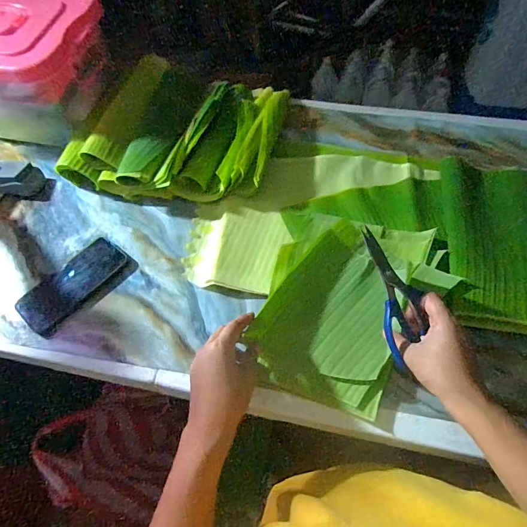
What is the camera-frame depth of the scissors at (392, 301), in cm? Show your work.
Edge pixels: (369, 229), (400, 370)
True size parallel to the image plane ≈ 16.9 cm
Size in the image = √((400 - 369)² + (370 - 229)²) = 144 px
Focal length ≈ 370 px
Distance from the camera = focal length × true size / size in the image = 370 × 16.9 / 144 = 43.4 cm
